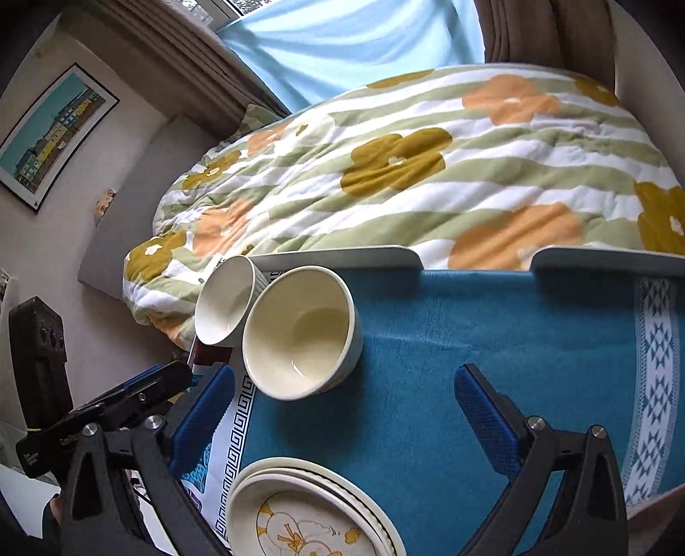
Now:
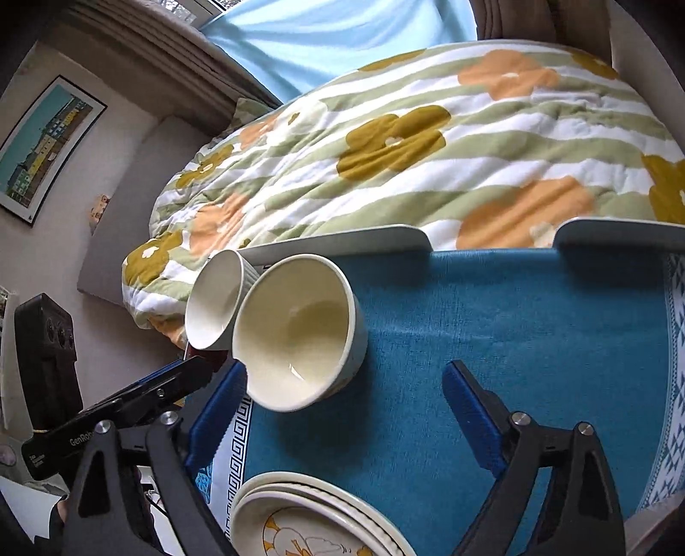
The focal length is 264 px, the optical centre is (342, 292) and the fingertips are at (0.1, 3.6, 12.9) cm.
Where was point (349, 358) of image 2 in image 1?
[346, 358]
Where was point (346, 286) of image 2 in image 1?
[348, 296]
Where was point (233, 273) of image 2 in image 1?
[242, 279]
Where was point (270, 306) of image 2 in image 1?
[278, 309]
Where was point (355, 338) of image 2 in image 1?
[352, 342]
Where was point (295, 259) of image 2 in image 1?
[303, 270]
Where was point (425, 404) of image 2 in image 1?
[412, 402]
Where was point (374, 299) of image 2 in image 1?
[371, 308]
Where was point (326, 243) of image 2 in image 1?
[330, 257]
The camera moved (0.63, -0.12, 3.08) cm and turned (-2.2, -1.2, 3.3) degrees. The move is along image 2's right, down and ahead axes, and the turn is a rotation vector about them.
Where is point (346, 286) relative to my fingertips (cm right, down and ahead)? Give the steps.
In image 1: (348, 296)
Lens distortion: small
Corrected for the turn = (348, 296) rotated by (2.2, 1.2, -3.3) degrees = (353, 285)
Disparity in x = 353 - 346 = 7 px, too small to triangulate
Depth ≈ 16.3 cm
Right of the camera = (x - centre x) × depth / focal length = (346 - 342) × 16.3 / 264 = 0.2 cm
Down from the camera = (y - centre y) × depth / focal length = (286 - 292) × 16.3 / 264 = -0.4 cm
From the fingertips = (right, down, depth) - fingertips = (0.2, -0.4, 16.3) - (0.1, 3.6, 12.9) = (0.1, -4.0, 3.4) cm
Is that point where the fingertips would close? no
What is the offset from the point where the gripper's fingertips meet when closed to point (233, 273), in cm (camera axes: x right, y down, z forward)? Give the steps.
In image 1: (242, 279)
Lens distortion: too large to triangulate
Depth ≈ 28.4 cm
Right of the camera ≈ -12.6 cm
Down from the camera ≈ -2.1 cm
From the fingertips = (right, down, depth) - fingertips = (-12.6, -2.1, 28.4) - (0.1, 3.6, 12.9) = (-12.7, -5.7, 15.5) cm
Is that point where the fingertips would close? no
